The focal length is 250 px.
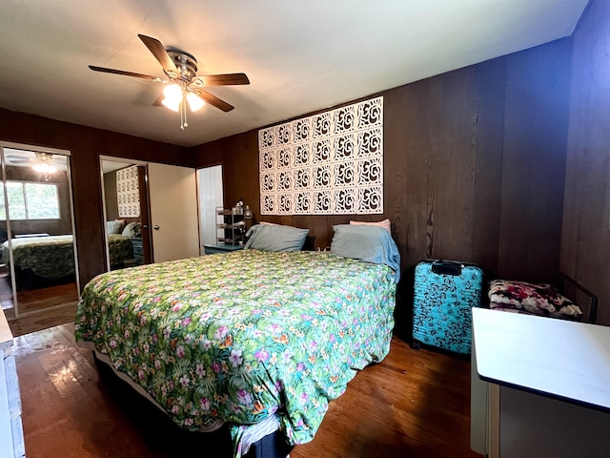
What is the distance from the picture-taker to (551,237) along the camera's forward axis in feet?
6.24

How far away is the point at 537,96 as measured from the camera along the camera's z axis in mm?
1899

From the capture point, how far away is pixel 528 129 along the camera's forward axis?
1937 millimetres

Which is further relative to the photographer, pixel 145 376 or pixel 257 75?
pixel 257 75

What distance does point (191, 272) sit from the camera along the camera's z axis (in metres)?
1.97

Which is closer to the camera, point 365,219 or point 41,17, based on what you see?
point 41,17

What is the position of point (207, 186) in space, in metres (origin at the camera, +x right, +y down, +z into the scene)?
(-1.99, -0.86, 5.04)

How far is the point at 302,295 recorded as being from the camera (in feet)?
4.61

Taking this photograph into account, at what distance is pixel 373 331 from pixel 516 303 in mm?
943

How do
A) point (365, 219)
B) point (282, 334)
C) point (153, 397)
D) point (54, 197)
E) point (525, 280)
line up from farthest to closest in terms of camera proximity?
point (54, 197)
point (365, 219)
point (525, 280)
point (153, 397)
point (282, 334)

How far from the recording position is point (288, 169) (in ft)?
11.1

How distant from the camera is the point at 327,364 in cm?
128

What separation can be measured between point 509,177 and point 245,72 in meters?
2.42

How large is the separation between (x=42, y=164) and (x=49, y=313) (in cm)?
195

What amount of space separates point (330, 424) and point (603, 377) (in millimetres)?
1264

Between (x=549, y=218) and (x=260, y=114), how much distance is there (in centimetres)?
308

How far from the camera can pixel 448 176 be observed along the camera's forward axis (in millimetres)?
2281

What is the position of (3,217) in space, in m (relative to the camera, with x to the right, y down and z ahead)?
(-3.64, -0.14, 2.99)

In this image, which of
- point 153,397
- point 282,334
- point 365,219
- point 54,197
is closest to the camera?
point 282,334

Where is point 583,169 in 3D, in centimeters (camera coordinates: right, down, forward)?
(171, -36, 152)

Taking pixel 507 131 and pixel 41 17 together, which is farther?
pixel 507 131

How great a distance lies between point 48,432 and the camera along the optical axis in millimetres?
1408

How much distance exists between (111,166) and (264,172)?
3446mm
